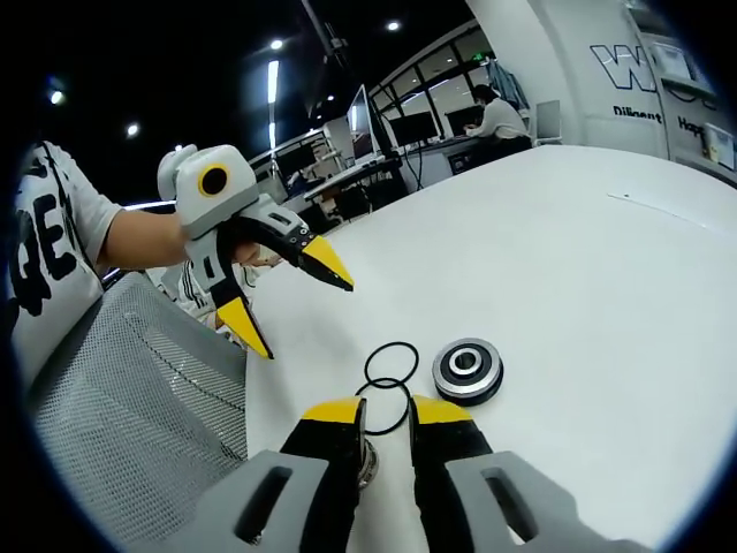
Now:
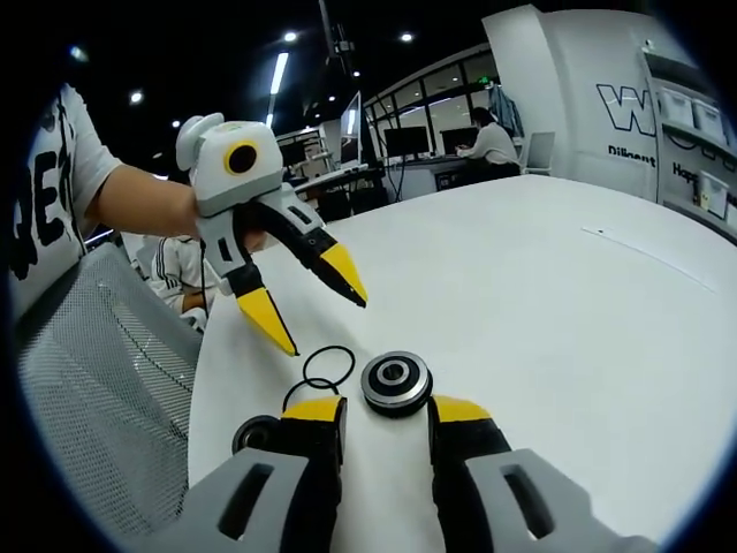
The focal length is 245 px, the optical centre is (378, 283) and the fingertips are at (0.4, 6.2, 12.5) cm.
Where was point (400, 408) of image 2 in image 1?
[475, 396]
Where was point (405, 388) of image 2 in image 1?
[479, 376]
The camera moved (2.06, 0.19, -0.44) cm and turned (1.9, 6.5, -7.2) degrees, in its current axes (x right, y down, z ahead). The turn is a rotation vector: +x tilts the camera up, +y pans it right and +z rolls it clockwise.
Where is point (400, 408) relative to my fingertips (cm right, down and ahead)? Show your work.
In image 1: (475, 396)
Lens distortion: too large to triangulate
Depth ≈ 12.6 cm
Right of the camera ≈ 1.2 cm
Down from the camera ≈ 7.0 cm
From the fingertips = (right, down, depth) - fingertips = (1.2, 7.0, 12.6) - (0.4, 6.2, 12.5) = (0.8, 0.8, 0.1) cm
Would closing now pinch that exact spot? yes
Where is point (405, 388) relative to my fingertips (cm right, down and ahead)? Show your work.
In image 1: (479, 376)
Lens distortion: too large to triangulate
Depth ≈ 13.1 cm
Right of the camera ≈ 1.5 cm
Down from the camera ≈ 6.0 cm
From the fingertips = (right, down, depth) - fingertips = (1.5, 6.0, 13.1) - (0.4, 6.2, 12.5) = (1.1, -0.2, 0.6) cm
Would closing now pinch that exact spot? maybe
